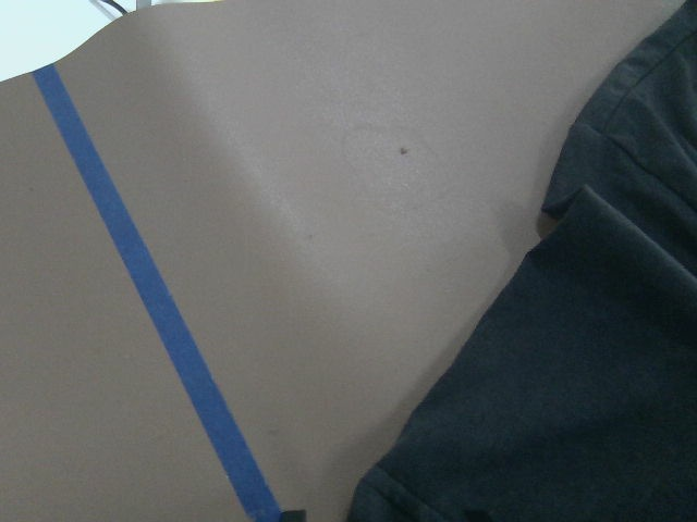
farther object (pixel x=683, y=63 | pixel x=614, y=399)	Pixel x=683, y=63.
pixel x=616, y=423 distance to camera	18.3 cm.
pixel x=310, y=92 depth estimate	23.4 cm.
distance camera to pixel x=461, y=123	23.5 cm.
pixel x=606, y=191 depth value	22.4 cm.
pixel x=31, y=102 depth	21.8 cm.
pixel x=616, y=423 to pixel x=31, y=102 dist	26.9 cm.
